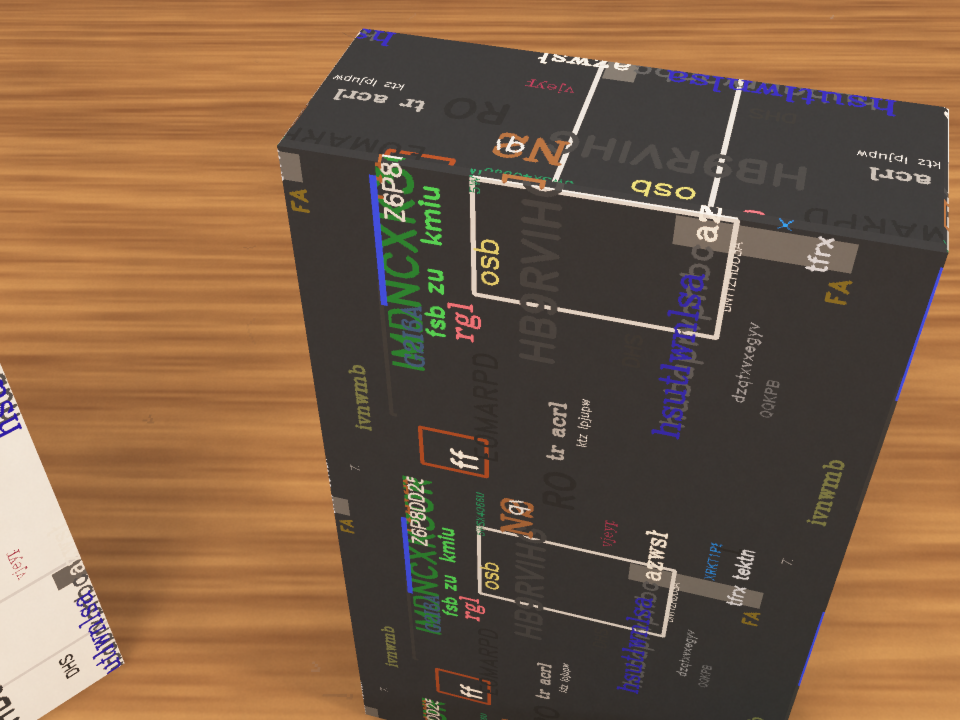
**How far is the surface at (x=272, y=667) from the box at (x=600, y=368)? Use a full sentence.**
From the surface at (x=272, y=667) to the box at (x=600, y=368) it is 152 millimeters.

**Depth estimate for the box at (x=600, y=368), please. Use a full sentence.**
The distance from the camera to the box at (x=600, y=368) comes out to 181 millimeters.

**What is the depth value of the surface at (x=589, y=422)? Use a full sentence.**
The z-distance from the camera to the surface at (x=589, y=422) is 190 millimeters.

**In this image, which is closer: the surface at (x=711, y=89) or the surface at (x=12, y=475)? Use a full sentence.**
The surface at (x=711, y=89) and the surface at (x=12, y=475) differ in depth, and the closer of them is the surface at (x=711, y=89).

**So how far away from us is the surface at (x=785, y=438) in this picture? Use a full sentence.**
The range from the camera to the surface at (x=785, y=438) is 180 millimeters.

